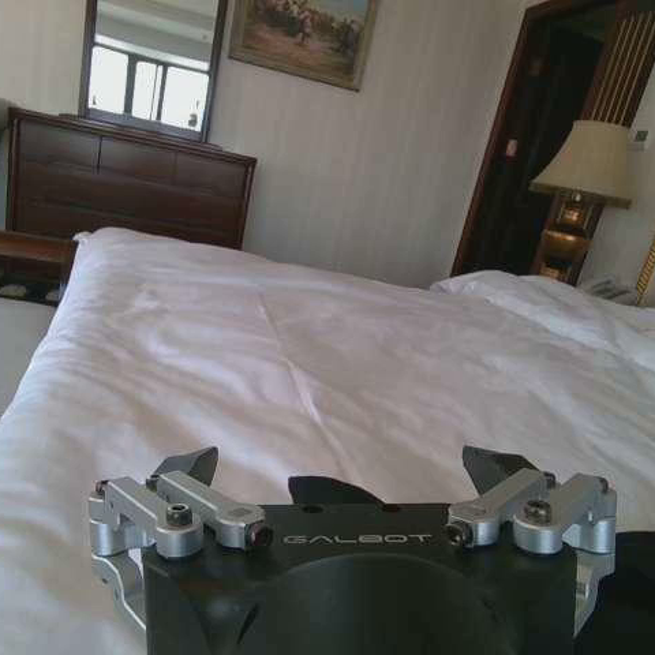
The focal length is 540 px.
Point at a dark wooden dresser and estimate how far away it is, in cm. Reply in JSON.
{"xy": [83, 176], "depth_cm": 259.5}
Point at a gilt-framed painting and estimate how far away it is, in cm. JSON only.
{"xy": [317, 40], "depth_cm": 308.3}
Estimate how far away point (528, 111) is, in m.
3.376
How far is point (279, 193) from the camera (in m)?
3.327
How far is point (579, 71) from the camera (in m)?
3.294
